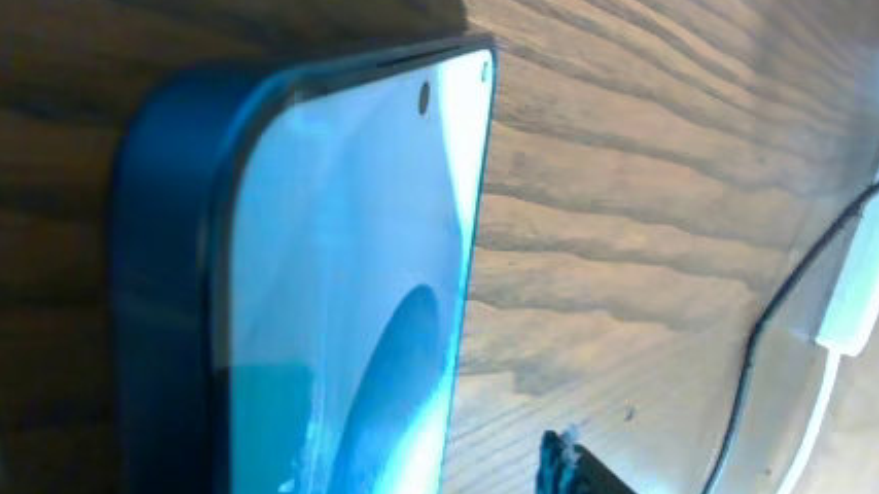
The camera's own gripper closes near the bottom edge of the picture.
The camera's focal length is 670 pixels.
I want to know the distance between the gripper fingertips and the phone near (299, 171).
approximately 1.9 in
